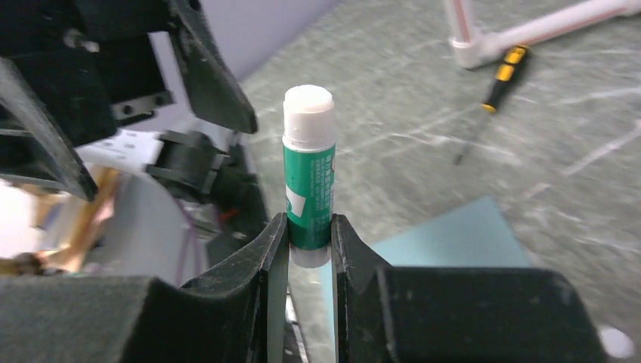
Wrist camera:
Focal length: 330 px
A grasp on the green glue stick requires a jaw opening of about 18 millimetres.
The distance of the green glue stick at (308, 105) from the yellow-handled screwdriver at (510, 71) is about 359 millimetres.
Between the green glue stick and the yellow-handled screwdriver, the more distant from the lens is the yellow-handled screwdriver.
